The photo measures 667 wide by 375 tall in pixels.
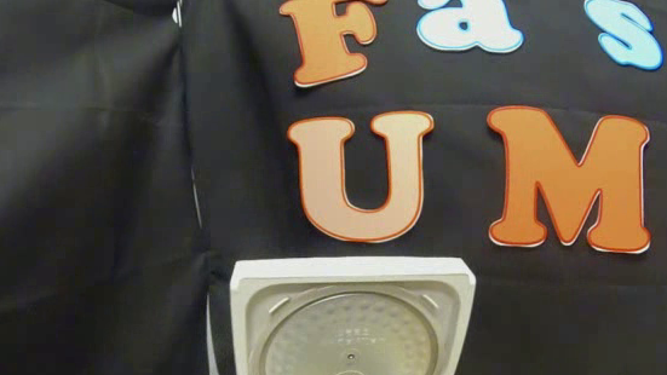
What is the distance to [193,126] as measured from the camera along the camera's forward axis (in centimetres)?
102.4

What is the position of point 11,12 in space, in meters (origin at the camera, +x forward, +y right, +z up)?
(0.504, -0.602, 0.459)

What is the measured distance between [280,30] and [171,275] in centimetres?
77.2

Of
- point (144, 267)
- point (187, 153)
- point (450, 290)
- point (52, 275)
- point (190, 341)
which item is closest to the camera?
point (450, 290)

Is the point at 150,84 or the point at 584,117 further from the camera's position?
the point at 150,84

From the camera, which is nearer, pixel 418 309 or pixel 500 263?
pixel 418 309

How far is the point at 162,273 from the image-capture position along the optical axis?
82.5 cm

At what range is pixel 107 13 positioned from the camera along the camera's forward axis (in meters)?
0.790

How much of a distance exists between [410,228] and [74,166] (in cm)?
70.0

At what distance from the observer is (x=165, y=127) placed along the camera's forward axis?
3.041 feet

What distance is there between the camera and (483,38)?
779 mm

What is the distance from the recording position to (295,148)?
0.926m

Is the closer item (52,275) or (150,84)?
(52,275)

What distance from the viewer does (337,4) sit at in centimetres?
91.5

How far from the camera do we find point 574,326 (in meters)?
0.660

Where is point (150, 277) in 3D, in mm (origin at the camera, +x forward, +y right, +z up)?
(785, -416, -225)

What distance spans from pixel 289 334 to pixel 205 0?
1161 mm

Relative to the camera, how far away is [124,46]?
2.745ft

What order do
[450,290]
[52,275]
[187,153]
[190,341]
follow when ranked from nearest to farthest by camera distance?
[450,290]
[52,275]
[190,341]
[187,153]

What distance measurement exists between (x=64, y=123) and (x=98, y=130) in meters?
0.089

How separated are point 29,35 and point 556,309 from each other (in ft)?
4.103

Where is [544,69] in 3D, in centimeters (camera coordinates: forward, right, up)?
(72.6, 46.4, 31.2)

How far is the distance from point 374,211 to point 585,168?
1.570 feet
